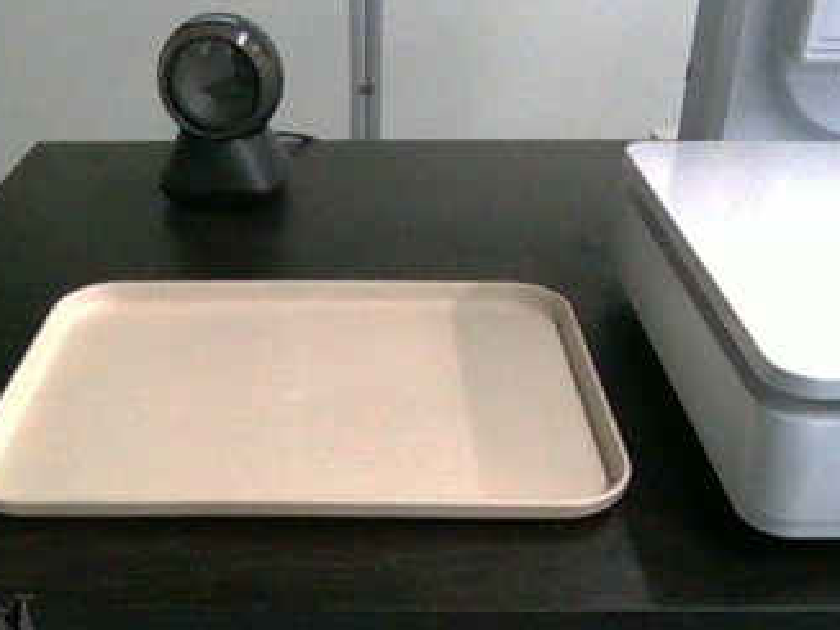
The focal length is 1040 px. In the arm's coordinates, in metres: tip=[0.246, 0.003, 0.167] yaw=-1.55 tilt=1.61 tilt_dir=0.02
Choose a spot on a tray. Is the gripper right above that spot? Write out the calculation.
Tray: at (299, 397)
Going straight down, the gripper lands: below the image
Gap right in the image ≈ -0.036 m
Gap up in the image ≈ 0.391 m
Image right, in the arm's axes = (cos(yaw), sin(yaw)) = (cos(-1.55), sin(-1.55)) = (0.021, -1.000)
Image up, in the arm's axes = (-sin(yaw), cos(yaw)) = (1.000, 0.021)
Move = gap right · image right + gap up · image up = -0.036 · (0.021, -1.000) + 0.391 · (1.000, 0.021) = (0.390, 0.044) m
New position = tip + move = (0.246, 0.003) + (0.390, 0.044) = (0.636, 0.047) m
Length of the move = √(0.390² + 0.044²) = 0.392 m
Lined up (within 0.02 m)? 0.392 ≥ 0.02, so no
